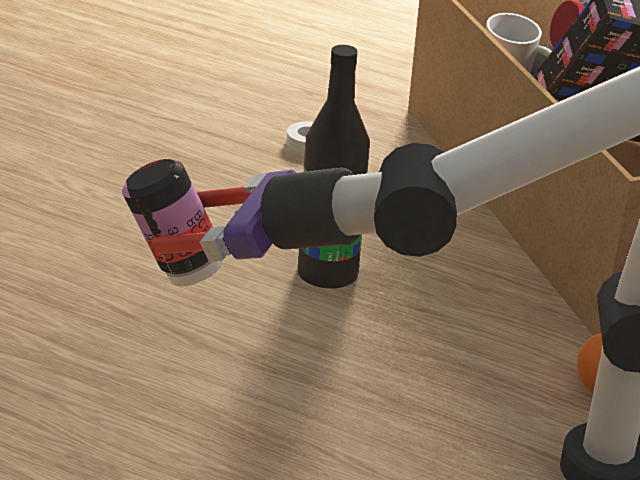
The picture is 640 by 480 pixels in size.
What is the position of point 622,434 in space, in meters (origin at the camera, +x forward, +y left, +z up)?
(1.507, -0.304, -0.195)

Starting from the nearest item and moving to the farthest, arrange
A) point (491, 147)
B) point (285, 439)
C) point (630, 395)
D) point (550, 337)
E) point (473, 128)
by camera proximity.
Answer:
point (491, 147)
point (630, 395)
point (285, 439)
point (550, 337)
point (473, 128)

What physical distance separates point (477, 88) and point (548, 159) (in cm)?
72.1

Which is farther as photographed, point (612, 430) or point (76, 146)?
point (76, 146)

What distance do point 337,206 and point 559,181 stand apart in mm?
562

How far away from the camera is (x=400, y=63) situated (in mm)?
2364

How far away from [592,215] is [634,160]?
428 millimetres

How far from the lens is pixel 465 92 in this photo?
2.032 m

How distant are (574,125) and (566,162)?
34mm

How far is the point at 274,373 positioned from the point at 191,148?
518mm

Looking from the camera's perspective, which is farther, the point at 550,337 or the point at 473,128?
the point at 473,128

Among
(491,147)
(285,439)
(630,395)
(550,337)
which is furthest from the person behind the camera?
(550,337)

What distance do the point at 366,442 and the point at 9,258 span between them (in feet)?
1.751

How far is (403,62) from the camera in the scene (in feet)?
7.769

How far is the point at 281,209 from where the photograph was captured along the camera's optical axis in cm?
133.9

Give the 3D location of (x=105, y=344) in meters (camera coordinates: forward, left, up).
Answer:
(1.705, 0.244, -0.119)

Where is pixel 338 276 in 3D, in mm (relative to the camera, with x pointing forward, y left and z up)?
(1819, -22, -44)

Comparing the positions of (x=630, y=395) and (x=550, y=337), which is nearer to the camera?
(x=630, y=395)

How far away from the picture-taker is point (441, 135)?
2129 mm

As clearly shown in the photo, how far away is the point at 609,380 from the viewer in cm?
148.0

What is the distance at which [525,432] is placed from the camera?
1.618 meters

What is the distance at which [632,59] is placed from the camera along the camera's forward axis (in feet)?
6.316

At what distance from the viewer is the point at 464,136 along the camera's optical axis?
205.4cm
